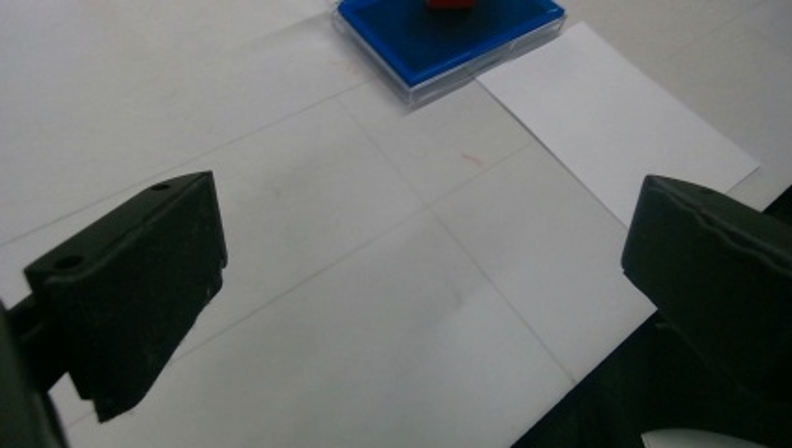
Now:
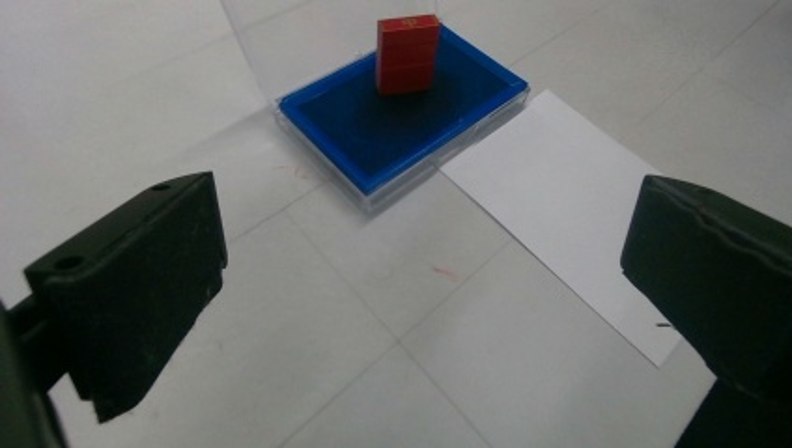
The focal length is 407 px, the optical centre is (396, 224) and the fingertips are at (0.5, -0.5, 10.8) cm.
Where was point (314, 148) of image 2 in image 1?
[366, 46]
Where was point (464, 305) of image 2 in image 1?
[487, 186]
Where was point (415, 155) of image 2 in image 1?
[456, 59]
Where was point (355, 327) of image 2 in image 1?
[391, 192]
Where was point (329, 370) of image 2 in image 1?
[366, 221]
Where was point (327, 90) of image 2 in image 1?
out of view
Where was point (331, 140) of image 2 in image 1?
[382, 40]
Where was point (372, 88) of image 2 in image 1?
[421, 1]
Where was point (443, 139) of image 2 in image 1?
[482, 48]
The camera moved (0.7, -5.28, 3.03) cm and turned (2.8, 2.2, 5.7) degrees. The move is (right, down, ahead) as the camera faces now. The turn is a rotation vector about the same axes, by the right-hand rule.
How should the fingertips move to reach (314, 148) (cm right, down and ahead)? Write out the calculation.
Same point in image 1: (366, 46)
Lens distortion: small
Without the rotation = (366, 46) rotated by (-2.8, -2.2, -5.7) degrees = (335, 73)
Parallax in y = 73 - 148 = -75 px
Pixels from centre = 73 - 224 = -151 px
Depth = (focal length * move down - pixels from centre * move ahead) / parallax = (407 * (-5.28) - (-151) * 3.03) / (-75) = (-2148.96 - (-457.53)) / (-75) = -1691.43 / (-75) = 22.6 cm
Right of the camera = (x - centre x) * depth / focal length = (314 - 396) * 22.6 / 407 = -4.6 cm
Down from the camera = (y - centre y) * depth / focal length = (148 - 224) * 22.6 / 407 = -4.2 cm
Offset = (right, down, depth) - fingertips = (-4.6, -4.2, 22.6) - (0.5, -0.5, 10.8) = (-5.1, -3.7, 11.8) cm
Is that point where the fingertips would close? no
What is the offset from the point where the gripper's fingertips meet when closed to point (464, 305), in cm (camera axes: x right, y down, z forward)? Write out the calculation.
Same point in image 1: (487, 186)
Lens distortion: small
Without the rotation = (487, 186) rotated by (-2.8, -2.2, -5.7) degrees = (467, 198)
Parallax in y = 198 - 305 = -107 px
Pixels from centre = 198 - 224 = -26 px
Depth = (focal length * move down - pixels from centre * move ahead) / parallax = (407 * (-5.28) - (-26) * 3.03) / (-107) = (-2148.96 - (-78.78)) / (-107) = -2070.18 / (-107) = 19.3 cm
Right of the camera = (x - centre x) * depth / focal length = (464 - 396) * 19.3 / 407 = 3.2 cm
Down from the camera = (y - centre y) * depth / focal length = (305 - 224) * 19.3 / 407 = 3.8 cm
Offset = (right, down, depth) - fingertips = (3.2, 3.8, 19.3) - (0.5, -0.5, 10.8) = (2.7, 4.3, 8.5) cm
Is that point where the fingertips would close? no
